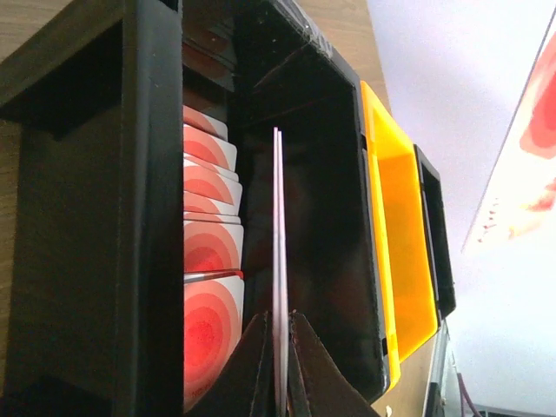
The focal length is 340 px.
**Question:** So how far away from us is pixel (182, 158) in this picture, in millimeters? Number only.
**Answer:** 63

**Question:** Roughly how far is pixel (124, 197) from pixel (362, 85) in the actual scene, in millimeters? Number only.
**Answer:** 140

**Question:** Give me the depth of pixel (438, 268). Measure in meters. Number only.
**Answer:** 0.349

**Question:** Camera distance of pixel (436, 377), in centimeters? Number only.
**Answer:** 57.8

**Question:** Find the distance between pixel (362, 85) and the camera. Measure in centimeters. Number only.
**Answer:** 16.3

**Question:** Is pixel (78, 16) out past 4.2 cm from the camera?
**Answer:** yes

